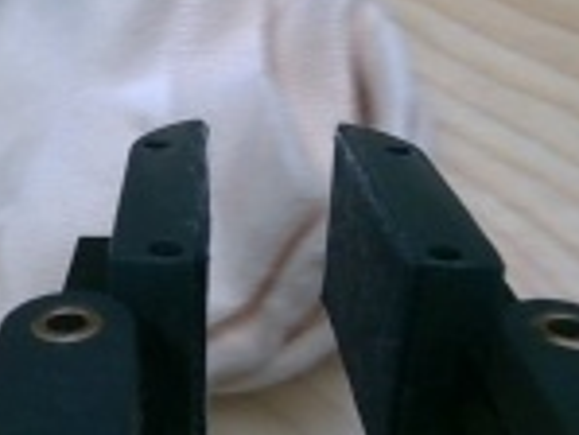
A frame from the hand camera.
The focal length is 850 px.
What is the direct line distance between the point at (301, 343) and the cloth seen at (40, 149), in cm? 5.1 centimetres
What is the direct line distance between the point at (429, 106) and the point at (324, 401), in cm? 6.6 centimetres
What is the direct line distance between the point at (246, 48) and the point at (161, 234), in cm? 6.4 centimetres
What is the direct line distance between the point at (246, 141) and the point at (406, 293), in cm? 4.9 centimetres
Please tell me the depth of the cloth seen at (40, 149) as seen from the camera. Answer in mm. 132 millimetres
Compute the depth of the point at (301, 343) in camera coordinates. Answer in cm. 12.4 centimetres
